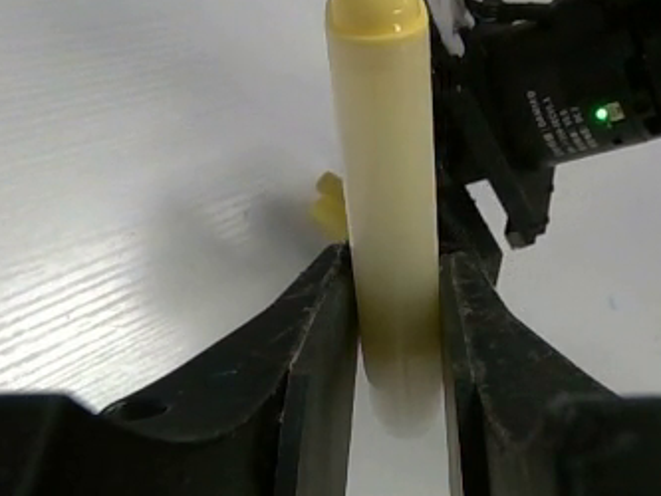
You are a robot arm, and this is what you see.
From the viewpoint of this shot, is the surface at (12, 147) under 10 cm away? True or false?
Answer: False.
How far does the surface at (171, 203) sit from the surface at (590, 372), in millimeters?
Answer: 222 mm.
